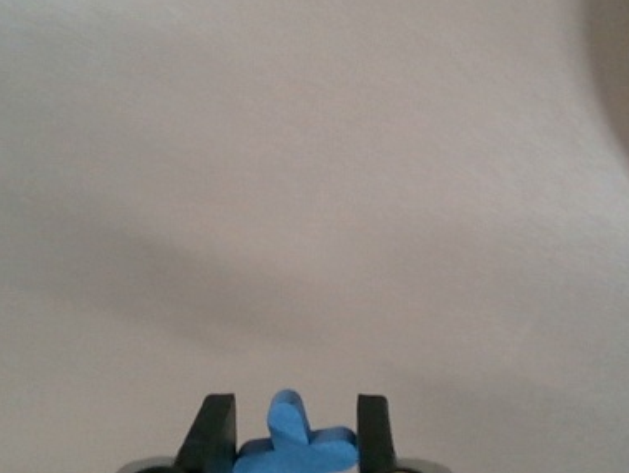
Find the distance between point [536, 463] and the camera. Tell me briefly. Roughly 260mm from the viewpoint.
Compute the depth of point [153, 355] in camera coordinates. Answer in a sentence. It's roughly 258mm from the lens.
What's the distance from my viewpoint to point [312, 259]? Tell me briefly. Approximately 248mm.
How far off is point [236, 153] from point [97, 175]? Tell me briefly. About 54mm.
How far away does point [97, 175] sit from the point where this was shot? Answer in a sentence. Its depth is about 245mm.
